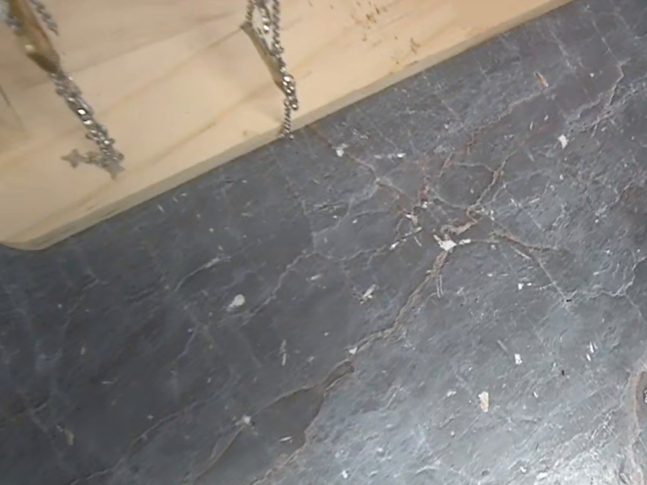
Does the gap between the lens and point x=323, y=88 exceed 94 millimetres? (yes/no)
Yes
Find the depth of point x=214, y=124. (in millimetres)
~203 millimetres
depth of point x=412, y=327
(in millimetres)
~210 millimetres
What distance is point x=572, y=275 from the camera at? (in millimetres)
~217 millimetres
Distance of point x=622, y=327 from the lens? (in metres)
~0.216 metres
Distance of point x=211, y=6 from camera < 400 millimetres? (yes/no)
Yes
